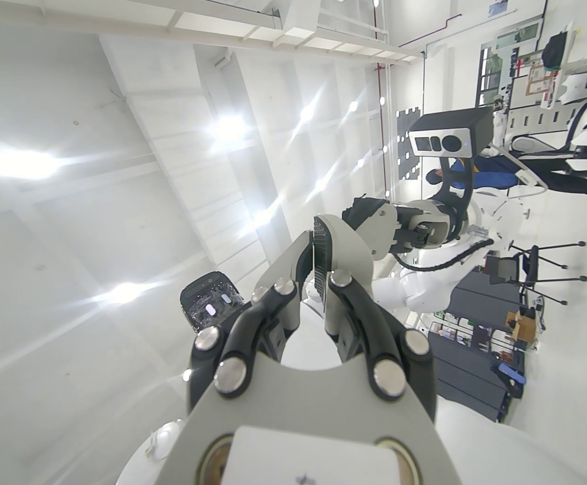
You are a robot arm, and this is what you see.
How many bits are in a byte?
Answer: Eight
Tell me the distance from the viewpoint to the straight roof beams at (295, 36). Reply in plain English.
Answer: It's 3.67 m away.
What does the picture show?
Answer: A sideways view from a robot gripper in a bright white room, with another robotic arm, ceiling lights and office furniture in view.
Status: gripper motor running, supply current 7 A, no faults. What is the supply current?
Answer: 7 A
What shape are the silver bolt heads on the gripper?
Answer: Round
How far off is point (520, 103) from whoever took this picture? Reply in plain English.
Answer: 2.01 m or so.
